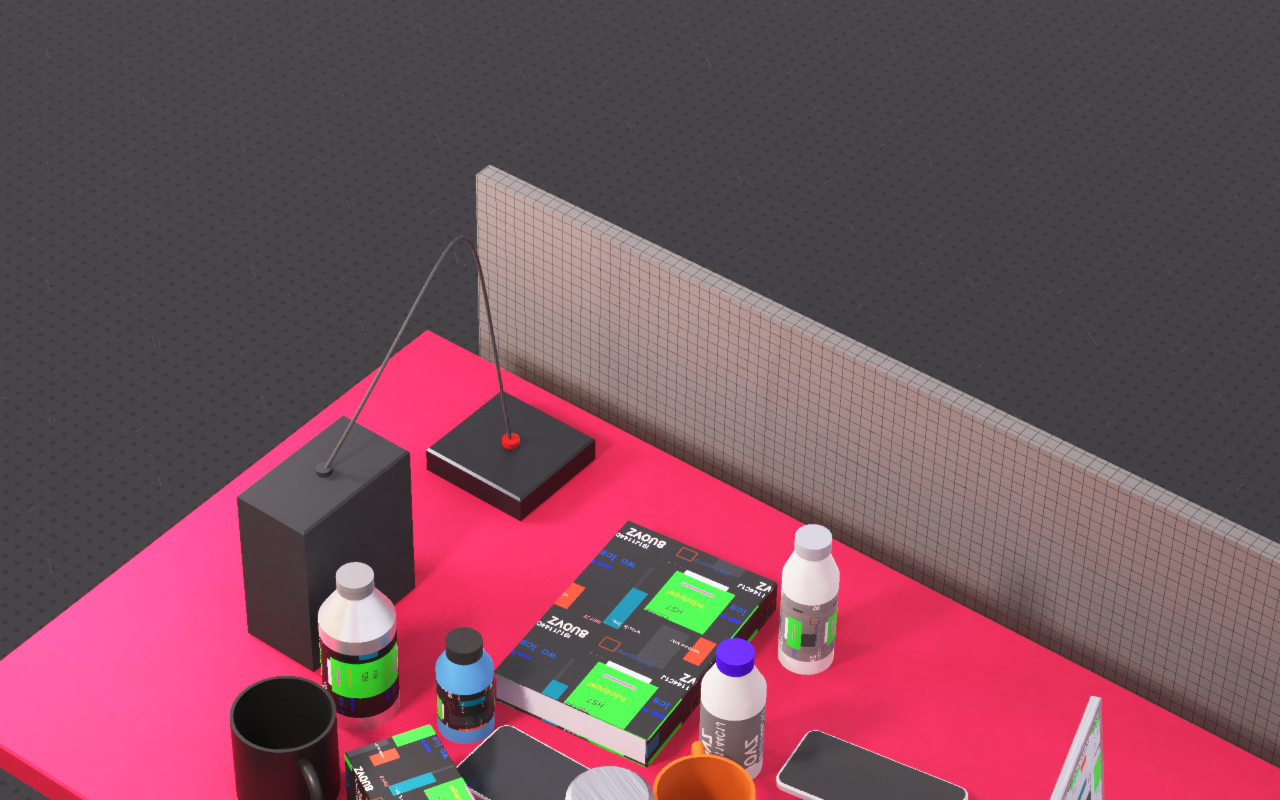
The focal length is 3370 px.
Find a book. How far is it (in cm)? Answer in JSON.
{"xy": [633, 642], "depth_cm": 276.8}
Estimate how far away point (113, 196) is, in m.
4.456
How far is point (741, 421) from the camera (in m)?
3.048
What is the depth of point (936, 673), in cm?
279.2
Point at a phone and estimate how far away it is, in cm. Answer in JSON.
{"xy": [856, 774], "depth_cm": 269.3}
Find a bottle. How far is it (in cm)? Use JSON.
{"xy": [734, 706], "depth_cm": 263.6}
